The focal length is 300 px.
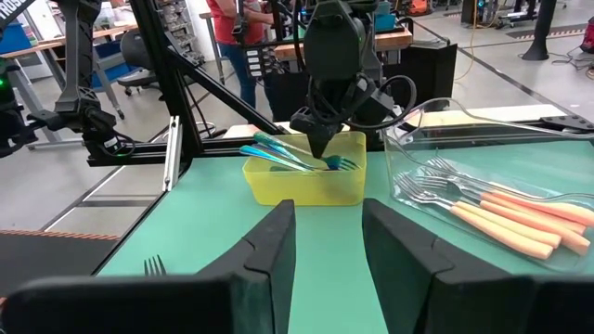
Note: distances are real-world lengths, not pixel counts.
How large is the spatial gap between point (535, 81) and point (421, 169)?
11.211 ft

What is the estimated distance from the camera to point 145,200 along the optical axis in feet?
6.745

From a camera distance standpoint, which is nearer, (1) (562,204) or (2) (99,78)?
(1) (562,204)

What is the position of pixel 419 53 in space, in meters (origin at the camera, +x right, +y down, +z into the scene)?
(0.979, -0.880, 2.356)

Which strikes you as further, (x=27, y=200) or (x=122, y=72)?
(x=122, y=72)

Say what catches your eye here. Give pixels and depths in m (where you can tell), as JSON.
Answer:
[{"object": "person", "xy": [250, 74]}, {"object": "tray", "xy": [311, 188], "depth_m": 0.440}]

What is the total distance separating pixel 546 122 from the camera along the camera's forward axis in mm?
543

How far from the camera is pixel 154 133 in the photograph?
284.6 centimetres

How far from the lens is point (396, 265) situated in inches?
2.94

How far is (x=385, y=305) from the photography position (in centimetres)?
8.3

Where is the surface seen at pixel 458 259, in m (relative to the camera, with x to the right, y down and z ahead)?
(0.035, 0.020, 0.063)

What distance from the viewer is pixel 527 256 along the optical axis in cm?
32.9

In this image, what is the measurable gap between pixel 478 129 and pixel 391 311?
584 millimetres

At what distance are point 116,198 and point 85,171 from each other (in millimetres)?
674

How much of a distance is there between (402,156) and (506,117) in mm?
278

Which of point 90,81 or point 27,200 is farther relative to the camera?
point 27,200

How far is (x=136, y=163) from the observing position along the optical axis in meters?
0.684

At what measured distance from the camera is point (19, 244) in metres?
1.792
